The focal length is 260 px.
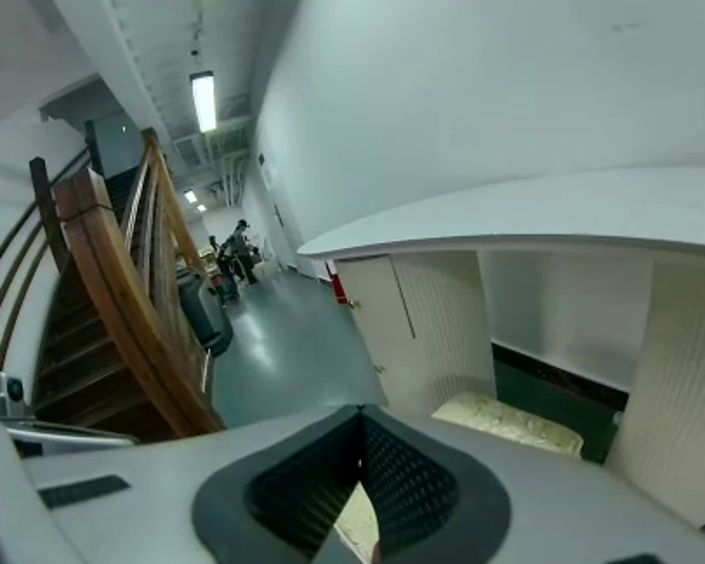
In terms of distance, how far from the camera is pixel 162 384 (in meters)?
0.937

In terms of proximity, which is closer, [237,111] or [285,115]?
[285,115]

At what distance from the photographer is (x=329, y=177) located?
1898 millimetres

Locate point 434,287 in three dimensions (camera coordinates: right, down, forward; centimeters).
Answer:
(18.8, 1.2, 58.3)

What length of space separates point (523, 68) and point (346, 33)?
96.7 cm

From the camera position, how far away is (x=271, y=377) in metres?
1.746

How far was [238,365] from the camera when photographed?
6.824 feet

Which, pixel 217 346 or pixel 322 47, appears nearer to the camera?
pixel 322 47

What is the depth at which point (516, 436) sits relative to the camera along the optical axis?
339 mm

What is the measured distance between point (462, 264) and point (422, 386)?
0.358 metres

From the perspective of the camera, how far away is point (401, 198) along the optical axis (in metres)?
1.240

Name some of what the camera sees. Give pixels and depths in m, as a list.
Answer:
- cushion (507, 424): 0.366 m

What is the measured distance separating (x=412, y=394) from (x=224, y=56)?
321.1cm

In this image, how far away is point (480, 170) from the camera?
0.790 meters

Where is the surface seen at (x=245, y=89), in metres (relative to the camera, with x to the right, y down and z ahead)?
(-1.383, -2.435, 2.778)

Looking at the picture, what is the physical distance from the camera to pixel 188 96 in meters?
2.386

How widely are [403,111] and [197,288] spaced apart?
7.328ft

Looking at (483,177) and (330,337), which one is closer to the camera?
(483,177)
